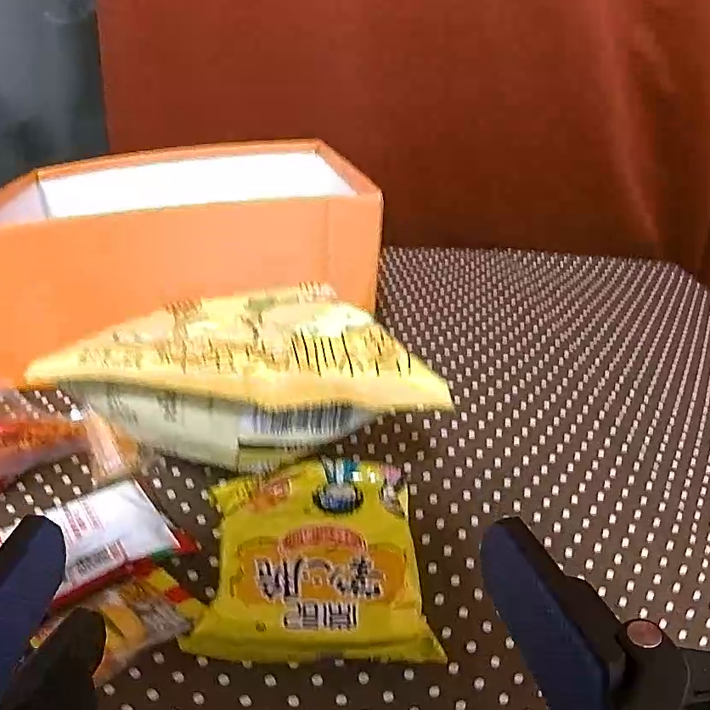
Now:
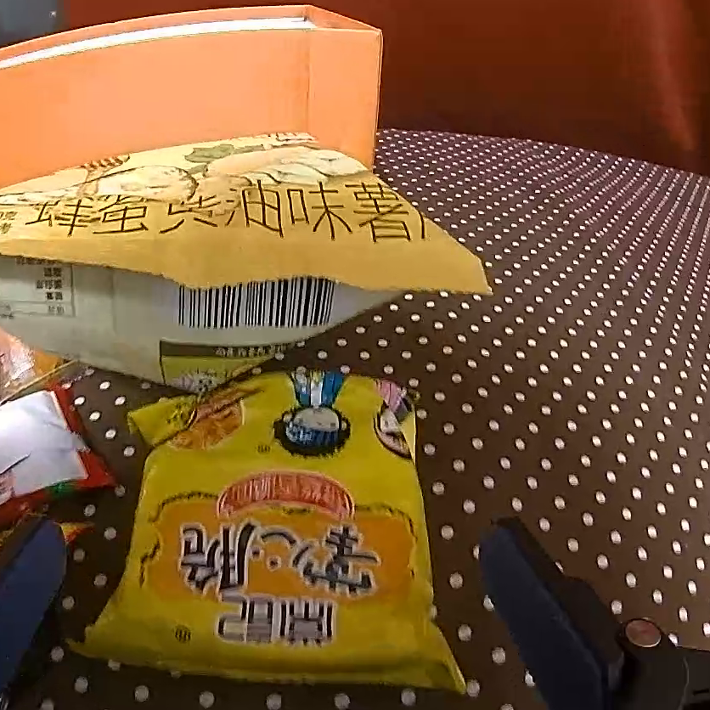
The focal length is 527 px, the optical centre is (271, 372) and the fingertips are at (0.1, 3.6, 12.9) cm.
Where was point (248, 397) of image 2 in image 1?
[293, 478]
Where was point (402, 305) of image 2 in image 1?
[398, 416]
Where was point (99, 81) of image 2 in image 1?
[168, 235]
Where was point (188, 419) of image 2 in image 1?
[252, 493]
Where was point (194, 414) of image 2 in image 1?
[257, 490]
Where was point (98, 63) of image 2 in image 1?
[166, 221]
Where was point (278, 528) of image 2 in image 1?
[318, 559]
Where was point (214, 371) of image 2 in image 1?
[272, 461]
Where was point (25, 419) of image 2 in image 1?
[123, 503]
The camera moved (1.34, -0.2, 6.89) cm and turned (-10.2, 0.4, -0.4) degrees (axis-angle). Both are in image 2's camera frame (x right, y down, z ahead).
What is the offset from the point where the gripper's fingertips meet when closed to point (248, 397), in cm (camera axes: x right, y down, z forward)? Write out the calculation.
Match in image 1: (293, 478)
Lens distortion: small
Corrected for the turn = (293, 478) rotated by (10.2, -0.4, 0.4) degrees = (289, 383)
Parallax in x = 289 - 248 = 41 px
Pixels from centre = 289 - 271 = 18 px
Depth = (focal length * move right - pixels from centre * move ahead) / parallax = (527 * 1.34 - 18 * 6.89) / 41 = (706.18 - 124.02) / 41 = 582.16 / 41 = 14.2 cm
Right of the camera = (x - centre x) * depth / focal length = (248 - 271) * 14.2 / 527 = -0.6 cm
Down from the camera = (y - centre y) * depth / focal length = (397 - 372) * 14.2 / 527 = 0.7 cm
From the fingertips = (right, down, depth) - fingertips = (-0.6, 0.7, 14.2) - (0.1, 3.6, 12.9) = (-0.7, -2.9, 1.3) cm
Between the fingers? no
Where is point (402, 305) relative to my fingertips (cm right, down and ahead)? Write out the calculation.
Match in image 1: (398, 416)
Lens distortion: too large to triangulate
Depth ≈ 22.2 cm
Right of the camera ≈ 5.7 cm
Down from the camera ≈ -2.9 cm
From the fingertips = (right, down, depth) - fingertips = (5.7, -2.9, 22.2) - (0.1, 3.6, 12.9) = (5.6, -6.5, 9.3) cm
Between the fingers? no
